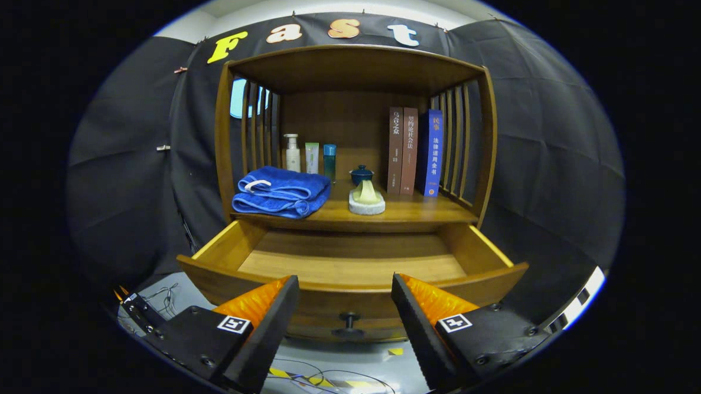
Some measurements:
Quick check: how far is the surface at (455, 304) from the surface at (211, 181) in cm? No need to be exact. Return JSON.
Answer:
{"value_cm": 127}
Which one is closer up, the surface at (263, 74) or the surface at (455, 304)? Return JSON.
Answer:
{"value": "surface at (455, 304)"}
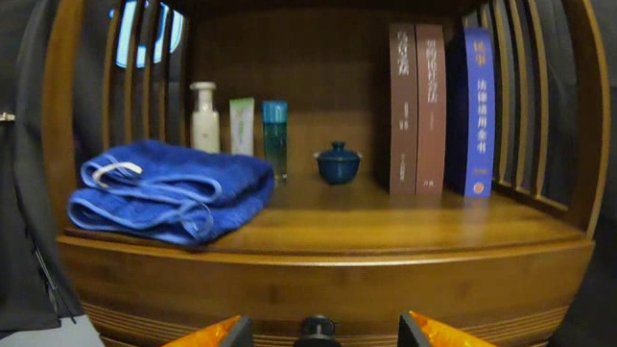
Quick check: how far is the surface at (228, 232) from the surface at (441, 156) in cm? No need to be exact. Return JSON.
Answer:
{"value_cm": 29}
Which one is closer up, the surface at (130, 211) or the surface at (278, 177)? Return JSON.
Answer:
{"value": "surface at (130, 211)"}
